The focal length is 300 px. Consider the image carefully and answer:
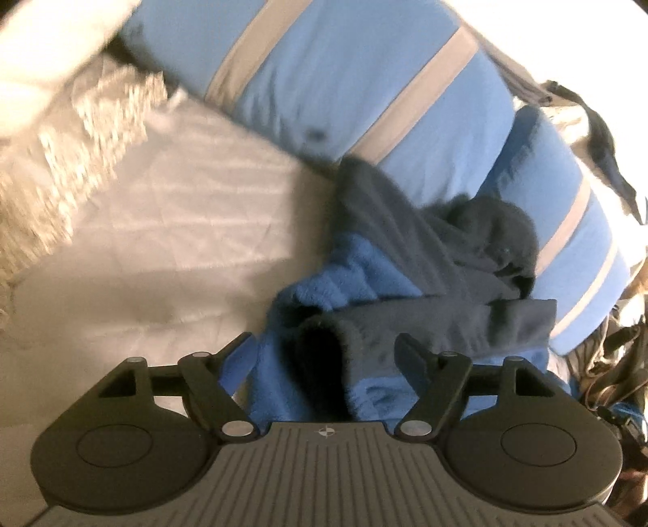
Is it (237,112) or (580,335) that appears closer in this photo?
(237,112)

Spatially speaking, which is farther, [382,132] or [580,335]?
[580,335]

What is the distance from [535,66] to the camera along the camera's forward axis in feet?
1.534

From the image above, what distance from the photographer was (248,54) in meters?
0.252

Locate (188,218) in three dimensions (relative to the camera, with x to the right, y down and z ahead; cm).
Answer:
(-11.0, -4.3, 22.3)

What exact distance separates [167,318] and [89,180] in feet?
0.422

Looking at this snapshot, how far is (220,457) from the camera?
0.050 meters

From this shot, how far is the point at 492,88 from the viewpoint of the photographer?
0.326 m

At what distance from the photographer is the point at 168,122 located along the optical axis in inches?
10.04

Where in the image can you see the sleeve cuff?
(324, 345)

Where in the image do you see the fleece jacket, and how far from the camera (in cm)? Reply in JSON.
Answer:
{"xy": [389, 284], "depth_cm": 25.1}

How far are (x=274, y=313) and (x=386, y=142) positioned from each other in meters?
0.250

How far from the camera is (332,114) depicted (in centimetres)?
31.4

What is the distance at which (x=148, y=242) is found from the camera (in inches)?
7.46

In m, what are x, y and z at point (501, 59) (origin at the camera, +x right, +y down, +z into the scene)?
(0.309, -0.374, 0.366)

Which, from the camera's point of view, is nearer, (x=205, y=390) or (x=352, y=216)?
(x=205, y=390)

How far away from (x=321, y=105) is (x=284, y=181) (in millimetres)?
98

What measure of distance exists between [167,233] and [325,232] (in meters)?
0.168

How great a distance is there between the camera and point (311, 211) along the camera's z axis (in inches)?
12.95
